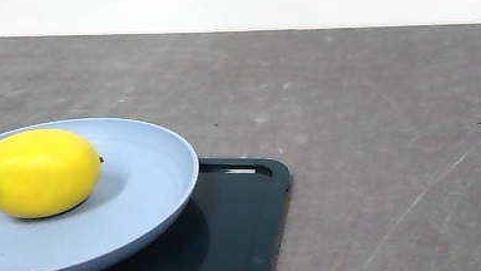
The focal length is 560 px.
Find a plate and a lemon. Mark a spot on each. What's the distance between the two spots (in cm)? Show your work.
Plate: pixel (138, 197), depth ~ 38.7 cm
Lemon: pixel (36, 173), depth ~ 34.1 cm
Gap across the image ~ 5.4 cm
Depth gap = 38.7 - 34.1 = 4.6 cm
Straight-line distance = sqrt(gap across the image**2 + depth gap**2) = sqrt(5.4**2 + 4.6**2) = 7.1 cm
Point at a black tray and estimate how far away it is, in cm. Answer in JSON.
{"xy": [213, 235], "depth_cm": 35.5}
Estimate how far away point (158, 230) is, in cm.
32.3
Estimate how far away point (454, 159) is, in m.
0.422
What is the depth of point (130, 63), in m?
0.660
